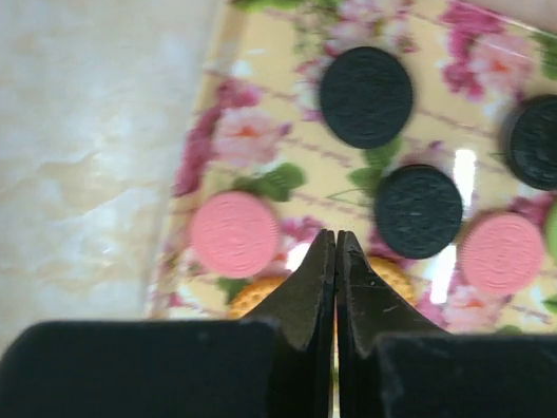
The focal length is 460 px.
Input: If this photo is mirrored horizontally, which side of the pink cookie @ column 234, row 225 will the black cookie @ column 364, row 83 be on, left or right?
Output: Left
Input: To find the black cookie @ column 364, row 83 in a copy of this photo rotated 180 degrees, should you look on the left or right?
Output: Left
